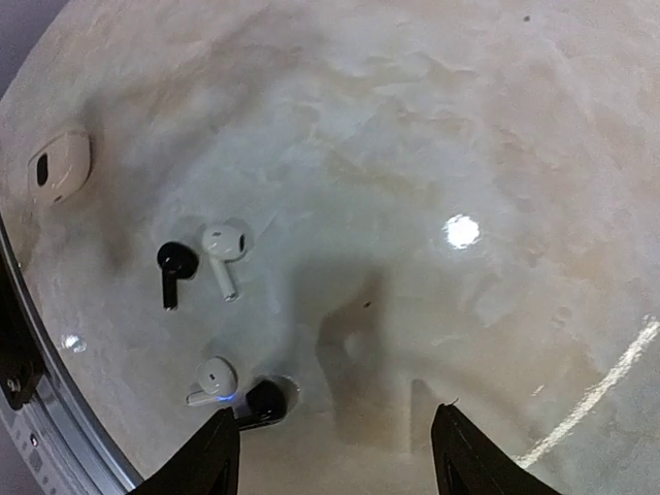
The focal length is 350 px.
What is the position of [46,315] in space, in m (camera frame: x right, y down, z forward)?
(-0.184, 0.045, 0.172)

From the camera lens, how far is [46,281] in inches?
6.85

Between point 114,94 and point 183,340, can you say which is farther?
point 114,94

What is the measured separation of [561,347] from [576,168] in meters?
0.074

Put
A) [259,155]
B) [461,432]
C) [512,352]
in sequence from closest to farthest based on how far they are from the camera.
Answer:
[461,432] < [512,352] < [259,155]

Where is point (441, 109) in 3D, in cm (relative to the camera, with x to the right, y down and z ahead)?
(4.6, -5.7, 13.4)

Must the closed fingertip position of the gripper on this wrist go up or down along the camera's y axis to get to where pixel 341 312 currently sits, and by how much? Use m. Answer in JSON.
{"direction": "up", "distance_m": 0.026}

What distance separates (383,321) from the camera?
0.437 ft

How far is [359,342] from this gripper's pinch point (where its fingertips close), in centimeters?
4.5

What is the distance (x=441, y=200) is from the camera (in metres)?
0.132

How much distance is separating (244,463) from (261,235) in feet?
0.352

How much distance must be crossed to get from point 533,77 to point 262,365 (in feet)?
0.570

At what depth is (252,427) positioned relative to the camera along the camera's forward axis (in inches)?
5.43

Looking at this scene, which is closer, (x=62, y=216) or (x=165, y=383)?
(x=165, y=383)

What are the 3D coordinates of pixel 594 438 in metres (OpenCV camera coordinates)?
(0.118, 0.086, 0.110)

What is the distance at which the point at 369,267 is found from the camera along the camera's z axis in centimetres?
13.6

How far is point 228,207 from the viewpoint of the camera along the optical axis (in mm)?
149

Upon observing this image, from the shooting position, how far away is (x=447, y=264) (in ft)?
0.427

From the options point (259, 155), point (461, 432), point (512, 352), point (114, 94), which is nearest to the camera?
point (461, 432)

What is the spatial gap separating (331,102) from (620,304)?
15.4 cm

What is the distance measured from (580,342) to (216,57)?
217 millimetres

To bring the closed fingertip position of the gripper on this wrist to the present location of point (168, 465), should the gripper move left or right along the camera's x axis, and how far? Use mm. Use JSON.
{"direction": "left", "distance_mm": 37}

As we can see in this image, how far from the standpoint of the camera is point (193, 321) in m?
0.149

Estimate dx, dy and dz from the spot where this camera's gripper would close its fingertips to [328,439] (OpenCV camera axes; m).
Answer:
(-0.003, 0.030, 0.041)

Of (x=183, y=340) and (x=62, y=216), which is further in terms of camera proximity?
(x=62, y=216)

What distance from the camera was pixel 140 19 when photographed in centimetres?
17.4
